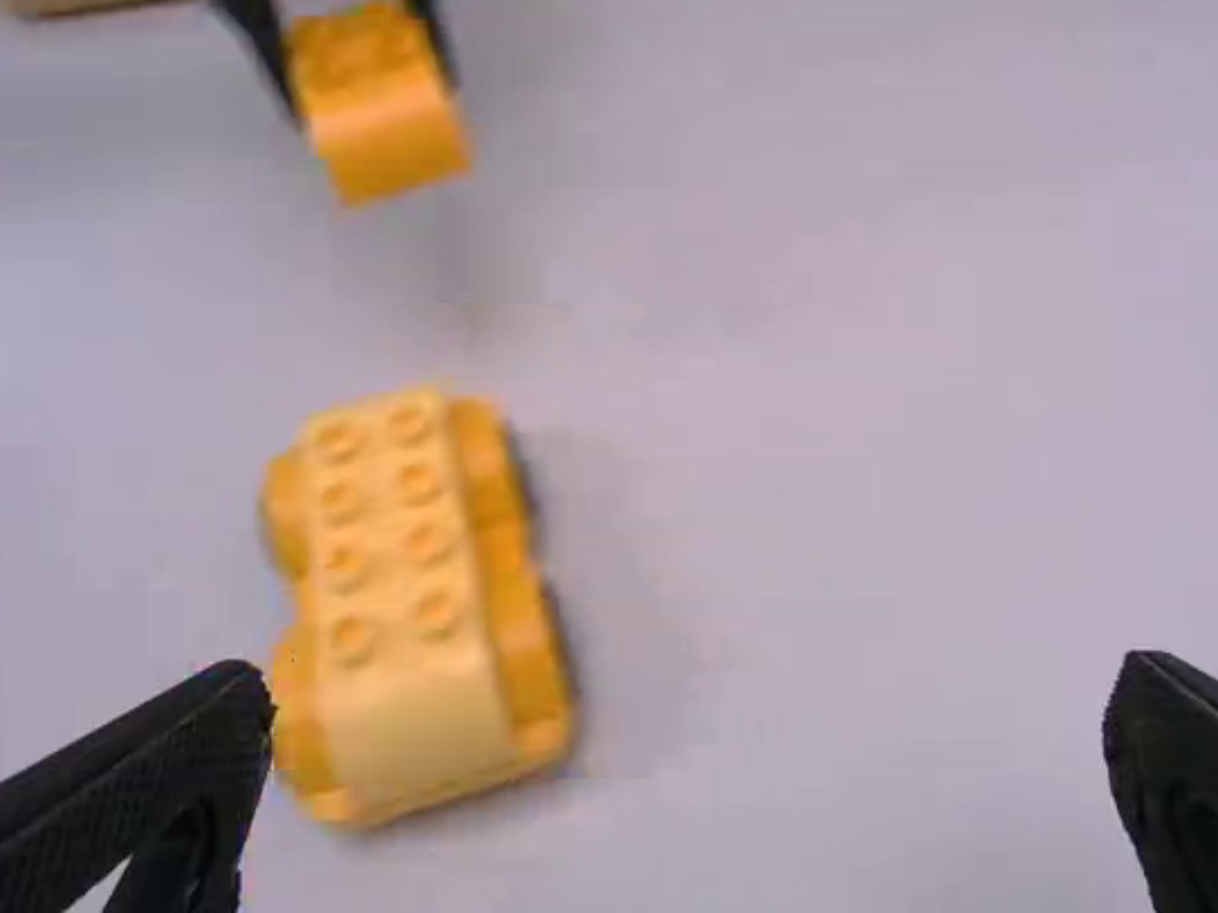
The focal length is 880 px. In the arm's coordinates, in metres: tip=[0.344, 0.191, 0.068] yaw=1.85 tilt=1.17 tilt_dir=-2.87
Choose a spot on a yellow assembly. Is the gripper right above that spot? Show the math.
Yellow assembly: pixel (420, 667)
Going straight down, the gripper lands at: (691, 908)
Offset right in the image ≈ -0.053 m
Offset up in the image ≈ 0.034 m
Image right, in the arm's axes = (cos(yaw), sin(yaw)) = (cos(1.85), sin(1.85)) = (-0.276, 0.961)
Image up, in the arm's axes = (-sin(yaw), cos(yaw)) = (-0.961, -0.276)
Move = offset right × image right + offset up × image up = -0.053 × (-0.276, 0.961) + 0.034 × (-0.961, -0.276) = (-0.018, -0.060) m
Target = tip + move = (0.344, 0.191) + (-0.018, -0.060) = (0.326, 0.131) m
Distance to move = √((-0.018)² + (-0.060)²) = 0.063 m
Lined up (within 0.02 m)? 0.063 ≥ 0.02, so no
